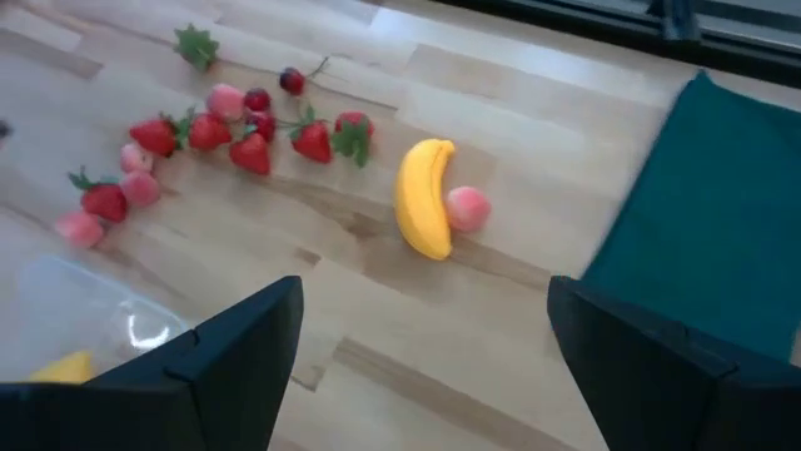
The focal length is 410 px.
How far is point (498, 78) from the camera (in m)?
0.354
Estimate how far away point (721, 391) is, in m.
0.060
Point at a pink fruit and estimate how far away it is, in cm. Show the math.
Pixel: (468, 207)
Endpoints: (446, 209), (491, 209)
Apparent span = 491 - 446 = 45 px
True span ≈ 3.2 cm
Depth = focal length * true span / apparent span = 410 * 3.2 / 45 = 29.2 cm
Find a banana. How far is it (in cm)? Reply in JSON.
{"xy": [421, 218], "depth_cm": 28.3}
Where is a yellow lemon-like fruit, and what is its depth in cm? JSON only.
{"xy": [70, 370], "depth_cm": 26.6}
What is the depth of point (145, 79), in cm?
40.6
